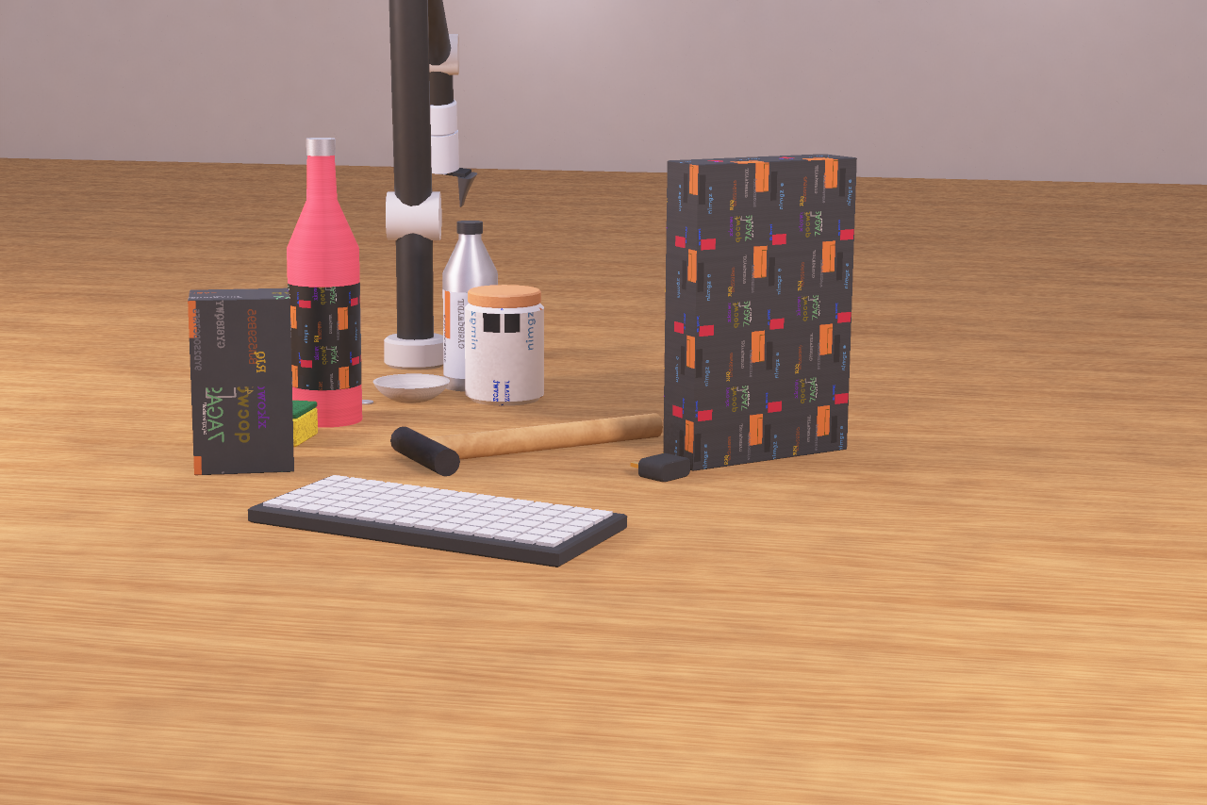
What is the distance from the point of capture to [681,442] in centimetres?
186.8

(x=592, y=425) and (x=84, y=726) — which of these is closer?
(x=84, y=726)

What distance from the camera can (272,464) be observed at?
183.5cm

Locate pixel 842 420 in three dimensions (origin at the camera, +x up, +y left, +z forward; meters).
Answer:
(-0.019, -0.241, 1.941)

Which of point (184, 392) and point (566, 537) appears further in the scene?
point (184, 392)

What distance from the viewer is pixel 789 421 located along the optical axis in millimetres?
1906

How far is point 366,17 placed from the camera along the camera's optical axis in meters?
5.122

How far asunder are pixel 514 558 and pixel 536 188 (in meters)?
3.149

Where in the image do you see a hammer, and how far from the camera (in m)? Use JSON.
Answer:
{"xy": [520, 440], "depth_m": 1.908}

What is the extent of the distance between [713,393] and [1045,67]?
10.775ft

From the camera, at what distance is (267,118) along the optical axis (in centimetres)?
522.2

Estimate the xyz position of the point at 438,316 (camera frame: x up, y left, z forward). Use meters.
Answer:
(0.124, 0.236, 2.751)

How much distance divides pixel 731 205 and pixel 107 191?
294.9 centimetres

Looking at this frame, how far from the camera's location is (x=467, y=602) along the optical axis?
1446mm

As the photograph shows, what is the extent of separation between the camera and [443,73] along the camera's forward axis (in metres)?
2.785

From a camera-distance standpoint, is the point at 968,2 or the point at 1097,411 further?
the point at 968,2

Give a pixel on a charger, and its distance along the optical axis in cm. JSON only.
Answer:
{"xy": [663, 467], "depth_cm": 180.6}

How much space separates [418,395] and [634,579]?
27.14 inches

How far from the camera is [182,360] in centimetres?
240.1
